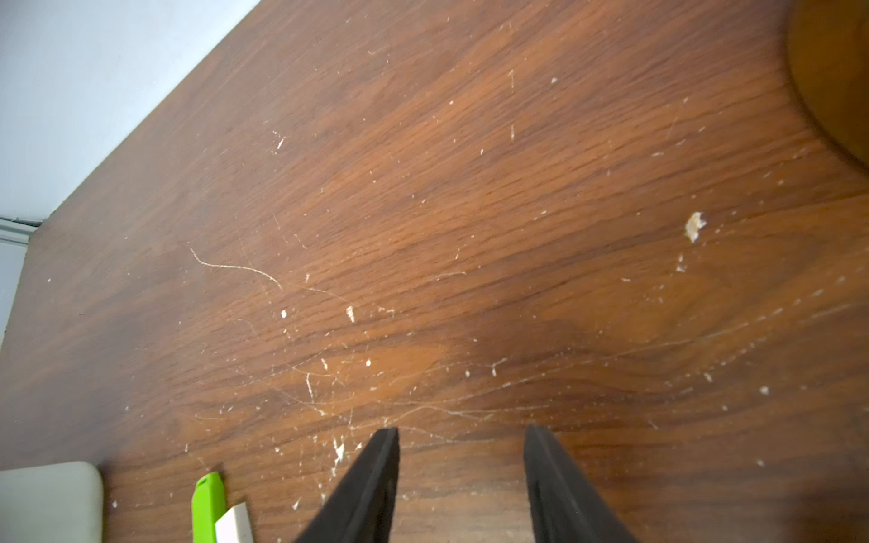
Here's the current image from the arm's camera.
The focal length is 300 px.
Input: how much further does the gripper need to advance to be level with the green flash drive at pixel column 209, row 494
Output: 0.047 m
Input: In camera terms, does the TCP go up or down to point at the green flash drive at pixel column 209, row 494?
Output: Down
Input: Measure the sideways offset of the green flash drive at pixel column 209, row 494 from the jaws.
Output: Left by 0.151 m
